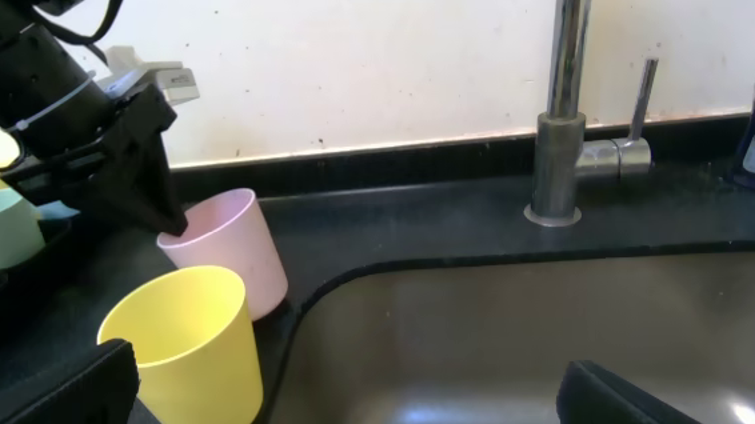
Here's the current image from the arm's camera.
1. How far the fingers are from the pink cup at pixel (226, 240)?
1. 79.3 centimetres
2. 41.0 centimetres
3. 21.2 centimetres
3
2. How big is the gap between the gripper tips and the yellow cup at pixel (182, 320)?
1. 44.2 centimetres
2. 20.1 centimetres
2
3. The distance from the gripper fingertips to the faucet is what?
1. 34.3 centimetres
2. 18.0 centimetres
1
